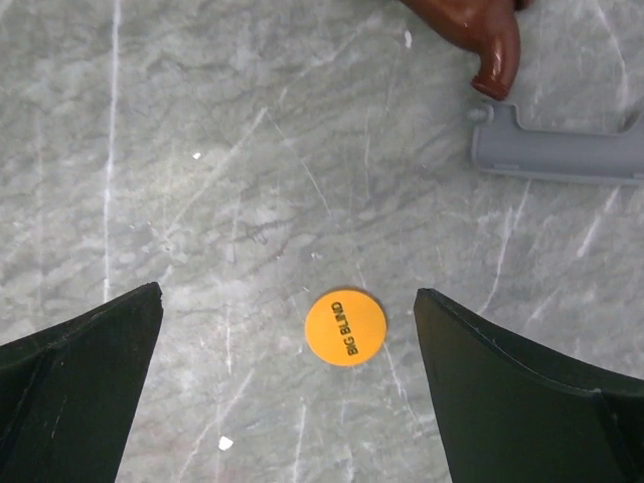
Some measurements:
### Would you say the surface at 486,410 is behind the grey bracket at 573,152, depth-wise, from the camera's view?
no

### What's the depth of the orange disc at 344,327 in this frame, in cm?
About 25.9 centimetres from the camera.

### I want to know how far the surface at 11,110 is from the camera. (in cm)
Estimated at 23.3 centimetres.

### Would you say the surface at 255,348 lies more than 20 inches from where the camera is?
no

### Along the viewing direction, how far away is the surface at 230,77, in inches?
It's 9.1 inches away.

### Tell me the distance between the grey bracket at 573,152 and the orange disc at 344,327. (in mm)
Estimated: 159 millimetres.

